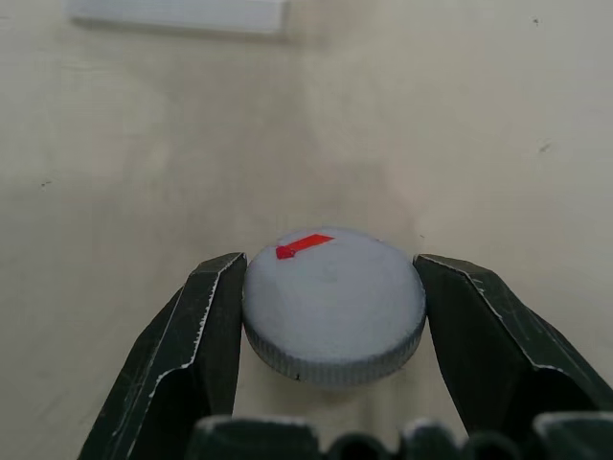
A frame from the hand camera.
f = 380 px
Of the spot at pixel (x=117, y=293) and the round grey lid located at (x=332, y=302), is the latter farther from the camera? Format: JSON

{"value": false}

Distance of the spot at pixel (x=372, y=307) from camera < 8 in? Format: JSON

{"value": true}

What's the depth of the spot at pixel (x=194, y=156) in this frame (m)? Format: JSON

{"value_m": 0.139}

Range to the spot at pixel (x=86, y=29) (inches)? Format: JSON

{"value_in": 6.2}

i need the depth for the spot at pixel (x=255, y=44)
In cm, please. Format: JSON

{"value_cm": 15.6}

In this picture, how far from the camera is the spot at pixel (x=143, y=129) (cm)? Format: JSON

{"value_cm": 14.2}

